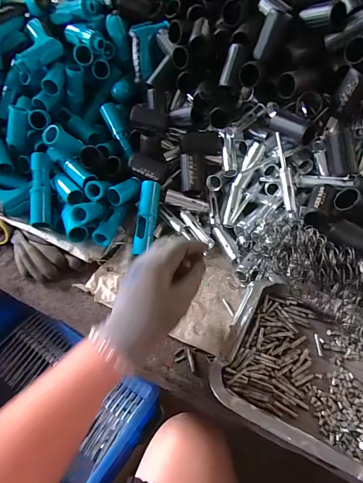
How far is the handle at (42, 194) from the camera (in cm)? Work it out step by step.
Edge pixels: (40, 152), (40, 227)
True span ≈ 11.7 cm
Apparent span = 227 - 152 = 75 px
Focal length ≈ 330 px
Depth = focal length · true span / apparent span = 330 · 11.7 / 75 = 51.5 cm
